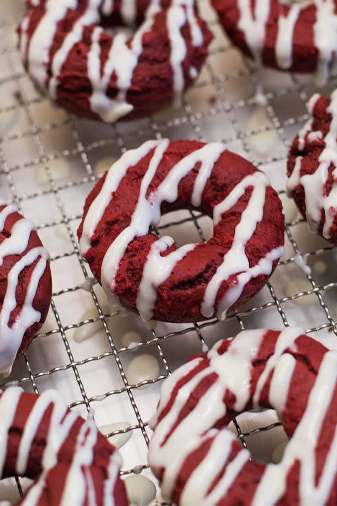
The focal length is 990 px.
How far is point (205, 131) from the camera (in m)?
0.46
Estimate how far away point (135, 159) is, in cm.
39.4
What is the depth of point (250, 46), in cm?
43.6
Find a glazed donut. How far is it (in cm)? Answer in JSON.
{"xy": [185, 265], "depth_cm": 36.9}
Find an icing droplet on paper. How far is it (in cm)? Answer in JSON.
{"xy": [90, 326], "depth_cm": 40.4}
